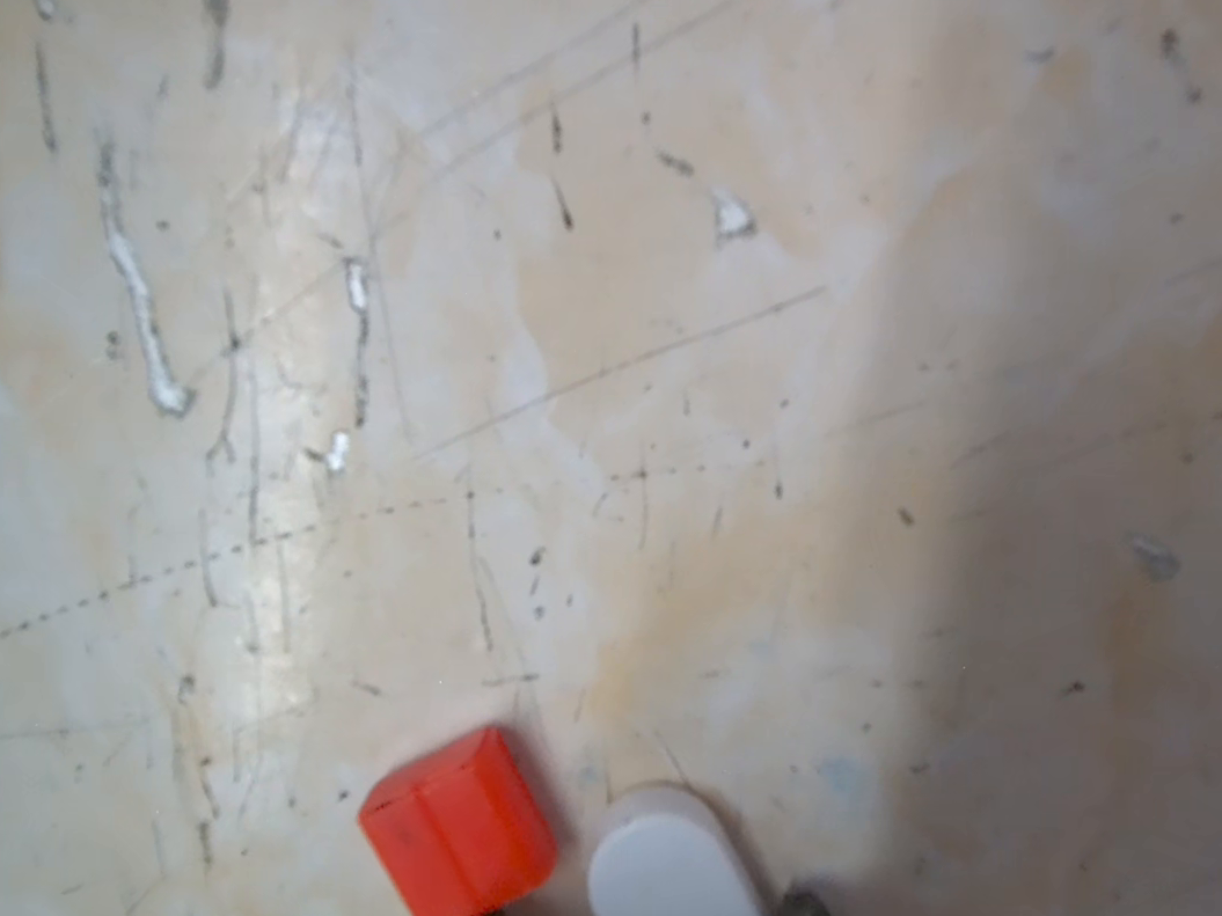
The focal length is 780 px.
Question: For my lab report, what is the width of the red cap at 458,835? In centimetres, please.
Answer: about 1.8 centimetres

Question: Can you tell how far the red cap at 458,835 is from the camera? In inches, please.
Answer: about 3.4 inches

